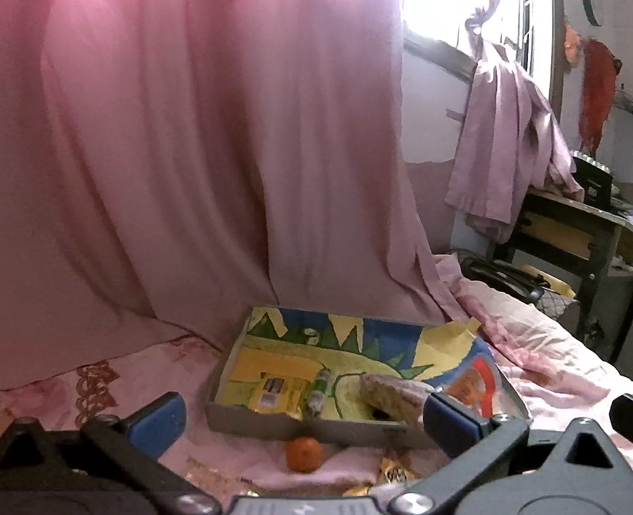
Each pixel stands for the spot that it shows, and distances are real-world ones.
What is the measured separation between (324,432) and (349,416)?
0.192ft

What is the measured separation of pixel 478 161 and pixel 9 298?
971 mm

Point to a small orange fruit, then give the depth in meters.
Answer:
(304, 454), 0.296 meters

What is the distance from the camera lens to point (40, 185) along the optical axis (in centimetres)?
38.1

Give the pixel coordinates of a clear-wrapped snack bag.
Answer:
[396,392]

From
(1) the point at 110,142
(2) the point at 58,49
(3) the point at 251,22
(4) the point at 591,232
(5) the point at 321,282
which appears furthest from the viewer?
(4) the point at 591,232

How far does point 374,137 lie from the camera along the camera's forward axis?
586 millimetres

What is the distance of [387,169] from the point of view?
0.60m

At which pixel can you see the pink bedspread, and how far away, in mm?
(67, 399), 302 mm

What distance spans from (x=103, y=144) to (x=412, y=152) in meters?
0.62

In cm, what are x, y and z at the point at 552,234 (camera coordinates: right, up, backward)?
(64.3, 8.2, -87.0)

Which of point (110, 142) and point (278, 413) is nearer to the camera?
point (278, 413)

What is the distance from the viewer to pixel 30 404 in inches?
10.74

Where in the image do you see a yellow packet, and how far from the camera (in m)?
(275, 392), 0.356 m

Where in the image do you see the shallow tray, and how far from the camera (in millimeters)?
(298,427), 323 millimeters

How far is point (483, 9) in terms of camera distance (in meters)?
0.82

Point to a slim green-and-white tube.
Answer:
(320, 392)

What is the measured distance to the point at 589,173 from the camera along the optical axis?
0.84 metres

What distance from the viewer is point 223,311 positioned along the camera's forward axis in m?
0.55

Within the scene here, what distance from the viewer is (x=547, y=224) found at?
889 mm

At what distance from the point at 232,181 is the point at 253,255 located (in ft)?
0.41

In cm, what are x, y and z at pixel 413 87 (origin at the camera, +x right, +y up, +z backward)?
(21.1, 37.6, -73.8)

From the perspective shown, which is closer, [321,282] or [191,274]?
[191,274]
